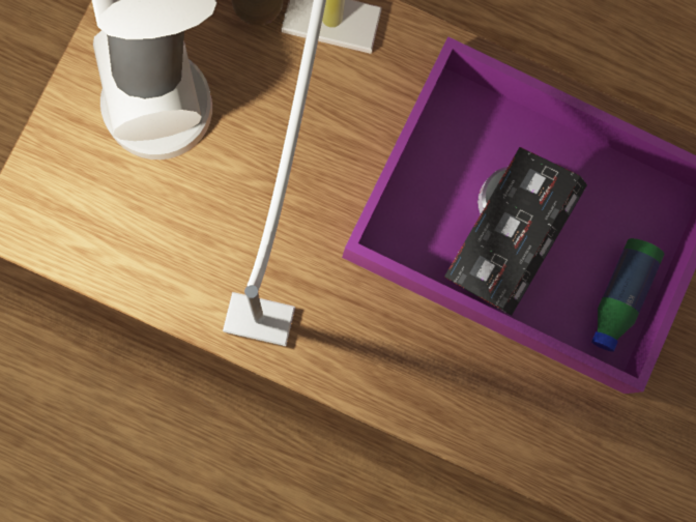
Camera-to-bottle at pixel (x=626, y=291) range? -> Roughly 1.32 m from the viewpoint.
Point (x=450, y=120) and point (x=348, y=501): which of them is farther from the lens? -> I think point (x=348, y=501).
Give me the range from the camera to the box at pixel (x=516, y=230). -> The depth is 1.28 m.
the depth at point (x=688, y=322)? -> Roughly 1.37 m.
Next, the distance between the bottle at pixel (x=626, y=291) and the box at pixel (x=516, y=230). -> Around 0.17 m, point to point.
